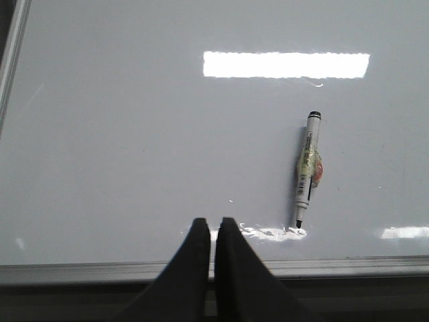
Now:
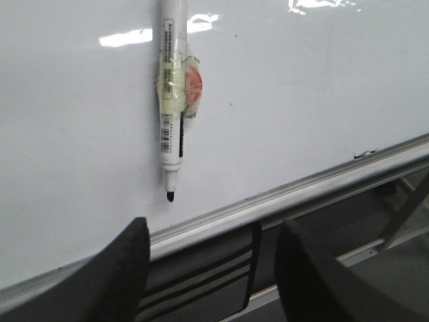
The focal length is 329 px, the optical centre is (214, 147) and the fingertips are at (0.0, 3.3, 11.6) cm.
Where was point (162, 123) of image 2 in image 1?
[299, 179]
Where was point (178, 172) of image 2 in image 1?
[305, 210]
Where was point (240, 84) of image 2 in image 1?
[345, 178]
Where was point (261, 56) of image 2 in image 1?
[358, 166]
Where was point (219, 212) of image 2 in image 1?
[327, 260]
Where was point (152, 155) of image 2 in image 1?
[287, 205]
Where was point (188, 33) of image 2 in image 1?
[318, 142]
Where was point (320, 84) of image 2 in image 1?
[399, 192]
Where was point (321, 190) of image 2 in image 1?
[407, 269]
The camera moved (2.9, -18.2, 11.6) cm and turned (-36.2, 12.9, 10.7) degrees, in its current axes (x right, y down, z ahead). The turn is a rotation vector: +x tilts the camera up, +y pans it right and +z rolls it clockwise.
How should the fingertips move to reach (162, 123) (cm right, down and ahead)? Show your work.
In image 1: (299, 179)
Lens distortion: small
Corrected for the turn = (299, 179) rotated by (36.2, -12.9, -10.7) degrees = (212, -57)
Disparity in y = -57 - 123 = -180 px
Pixels from centre = -57 - 147 = -204 px
Depth = (focal length × move down - pixels from centre × move ahead) / disparity = (329 × (-18.2) - (-204) × 11.6) / (-180) = (-5987.8 - (-2366.4)) / (-180) = -3621.4 / (-180) = 20.1 cm
Right of the camera = (x - centre x) × depth / focal length = (162 - 214) × 20.1 / 329 = -3.2 cm
Down from the camera = (y - centre y) × depth / focal length = (123 - 147) × 20.1 / 329 = -1.5 cm
From the fingertips = (right, down, depth) - fingertips = (-3.2, -1.5, 20.1) - (0.0, 3.3, 11.6) = (-3.2, -4.8, 8.5) cm
Between the fingers? no
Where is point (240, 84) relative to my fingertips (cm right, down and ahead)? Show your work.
In image 1: (345, 178)
Lens distortion: small
Corrected for the turn = (345, 178) rotated by (36.2, -12.9, -10.7) degrees = (261, -66)
Disparity in y = -66 - 84 = -150 px
Pixels from centre = -66 - 147 = -213 px
Depth = (focal length × move down - pixels from centre × move ahead) / disparity = (329 × (-18.2) - (-213) × 11.6) / (-150) = (-5987.8 - (-2470.8)) / (-150) = -3517 / (-150) = 23.4 cm
Right of the camera = (x - centre x) × depth / focal length = (240 - 214) × 23.4 / 329 = 1.8 cm
Down from the camera = (y - centre y) × depth / focal length = (84 - 147) × 23.4 / 329 = -4.5 cm
From the fingertips = (right, down, depth) - fingertips = (1.8, -4.5, 23.4) - (0.0, 3.3, 11.6) = (1.8, -7.8, 11.8) cm
Between the fingers? no
